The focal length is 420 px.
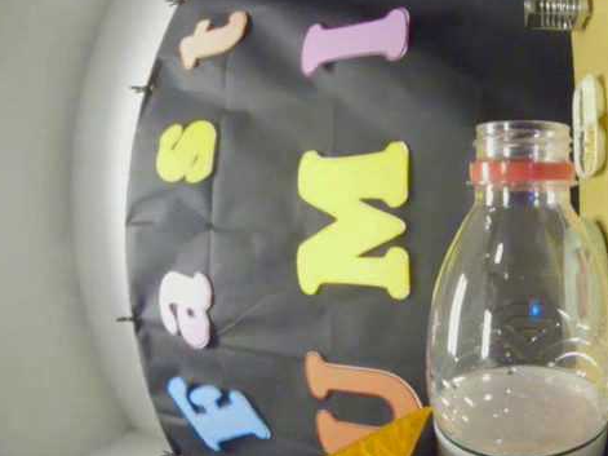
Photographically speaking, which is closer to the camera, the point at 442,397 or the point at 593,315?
the point at 593,315

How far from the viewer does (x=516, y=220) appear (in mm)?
97

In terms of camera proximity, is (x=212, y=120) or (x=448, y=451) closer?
(x=448, y=451)

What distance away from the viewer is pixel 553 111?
2.239 feet

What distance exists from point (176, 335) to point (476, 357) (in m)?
1.357

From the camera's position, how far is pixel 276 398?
1.079 metres

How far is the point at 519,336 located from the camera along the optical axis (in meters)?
0.093

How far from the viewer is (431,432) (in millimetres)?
119

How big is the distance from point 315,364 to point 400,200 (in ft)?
1.623

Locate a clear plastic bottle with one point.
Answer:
(522,327)

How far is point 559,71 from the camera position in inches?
26.67

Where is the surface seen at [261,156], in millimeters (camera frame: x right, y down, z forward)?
(-122, -204, 1102)

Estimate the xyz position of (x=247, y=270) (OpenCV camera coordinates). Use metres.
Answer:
(-0.157, 0.122, 1.122)

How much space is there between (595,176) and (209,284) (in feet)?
3.389

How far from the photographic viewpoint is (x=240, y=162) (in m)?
1.147

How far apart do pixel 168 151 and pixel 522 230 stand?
1386 millimetres

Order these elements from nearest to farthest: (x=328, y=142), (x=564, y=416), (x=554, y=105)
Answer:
(x=564, y=416) < (x=554, y=105) < (x=328, y=142)

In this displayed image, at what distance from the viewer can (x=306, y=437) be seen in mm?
1029
